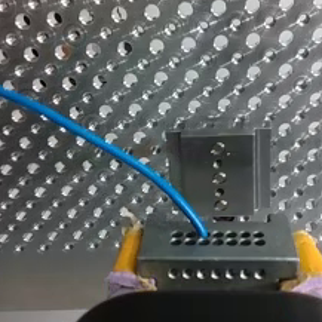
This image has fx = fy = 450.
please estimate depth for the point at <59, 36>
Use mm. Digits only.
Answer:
291
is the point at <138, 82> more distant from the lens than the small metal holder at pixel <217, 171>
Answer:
Yes.
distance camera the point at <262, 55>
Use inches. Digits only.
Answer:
10.9
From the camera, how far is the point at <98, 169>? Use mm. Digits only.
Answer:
331
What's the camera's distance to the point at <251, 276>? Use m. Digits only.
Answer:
0.118
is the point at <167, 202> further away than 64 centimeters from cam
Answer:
No.
